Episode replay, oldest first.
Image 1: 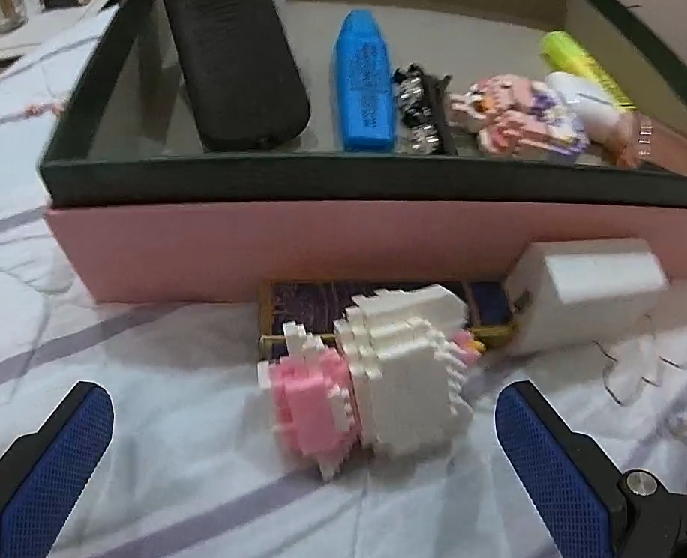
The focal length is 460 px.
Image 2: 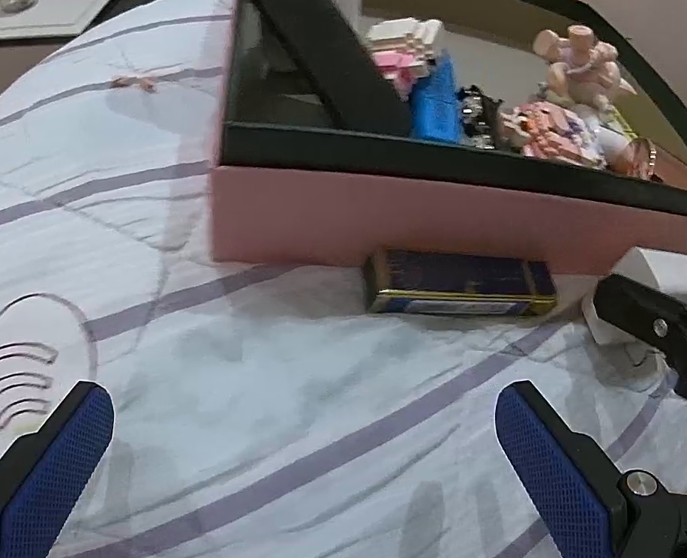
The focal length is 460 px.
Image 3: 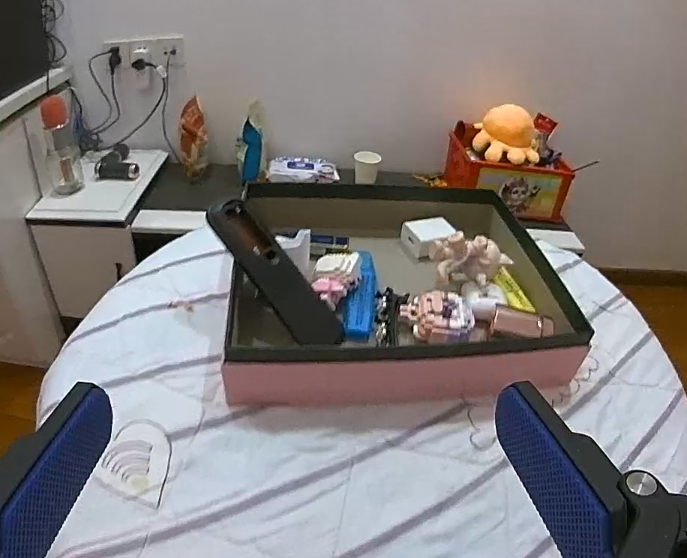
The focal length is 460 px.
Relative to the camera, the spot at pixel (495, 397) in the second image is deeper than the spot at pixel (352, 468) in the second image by 2.5 centimeters.
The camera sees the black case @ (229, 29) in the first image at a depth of 15.1 centimeters.
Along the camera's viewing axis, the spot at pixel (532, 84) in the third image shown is 122.7 centimeters out.
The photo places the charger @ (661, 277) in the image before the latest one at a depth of 14.7 centimeters.
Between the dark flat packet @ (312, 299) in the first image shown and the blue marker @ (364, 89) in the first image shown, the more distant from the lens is the blue marker.
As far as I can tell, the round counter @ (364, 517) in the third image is 26.2 centimeters from the camera.
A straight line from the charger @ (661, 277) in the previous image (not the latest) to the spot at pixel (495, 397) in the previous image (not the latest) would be 8.0 centimeters long.
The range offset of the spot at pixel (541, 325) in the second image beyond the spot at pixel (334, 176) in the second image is 4.3 centimeters.
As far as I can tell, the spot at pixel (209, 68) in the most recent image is 115.9 centimeters from the camera.
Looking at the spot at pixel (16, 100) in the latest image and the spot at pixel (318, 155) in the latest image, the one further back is the spot at pixel (318, 155) in the latest image.
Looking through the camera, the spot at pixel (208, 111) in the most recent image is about 123.6 centimeters away.
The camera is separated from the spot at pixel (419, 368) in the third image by 31.6 centimeters.
